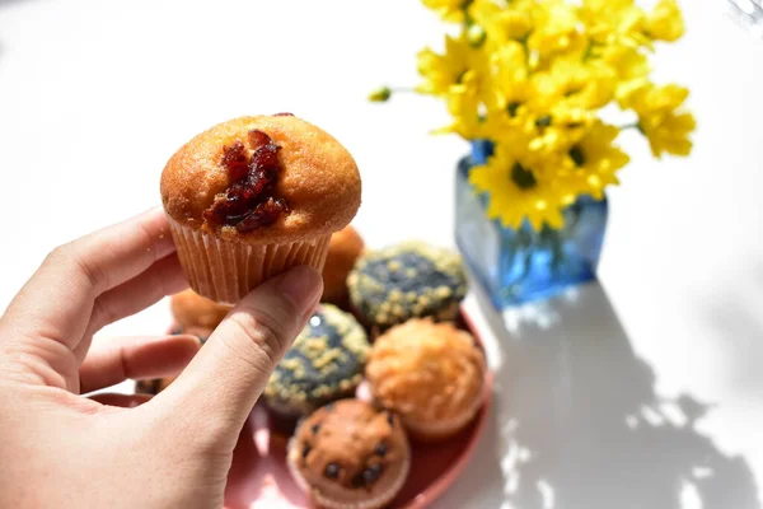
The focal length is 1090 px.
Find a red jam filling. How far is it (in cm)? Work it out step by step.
Location: (249, 186)
Endpoints: (239, 230), (261, 131)
Span in the image = √((261 − 239)² + (230 − 131)²) = 101 px
Actual span ≈ 3.1 cm
Depth = focal length × actual span / span in the image = 1090 × 3.1 / 101 = 33.5 cm
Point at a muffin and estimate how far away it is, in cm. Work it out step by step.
Location: (257, 202)
Endpoints: (178, 248), (343, 149)
Span in the image = √((343 − 178)² + (248 − 149)²) = 192 px
Actual span ≈ 6.1 cm
Depth = focal length × actual span / span in the image = 1090 × 6.1 / 192 = 34.6 cm
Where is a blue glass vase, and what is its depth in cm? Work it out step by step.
Location: (524, 244)
Endpoints: (455, 216), (595, 271)
Span in the image = √((595 − 455)² + (271 − 216)²) = 150 px
Actual span ≈ 6.9 cm
Depth = focal length × actual span / span in the image = 1090 × 6.9 / 150 = 50.1 cm
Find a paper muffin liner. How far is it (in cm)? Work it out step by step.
Location: (239, 261)
Endpoints: (181, 262), (324, 260)
Span in the image = √((324 − 181)² + (262 − 260)²) = 143 px
Actual span ≈ 4.8 cm
Depth = focal length × actual span / span in the image = 1090 × 4.8 / 143 = 36.6 cm
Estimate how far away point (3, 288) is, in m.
0.54
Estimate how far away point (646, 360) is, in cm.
49.6
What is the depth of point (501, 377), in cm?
49.2
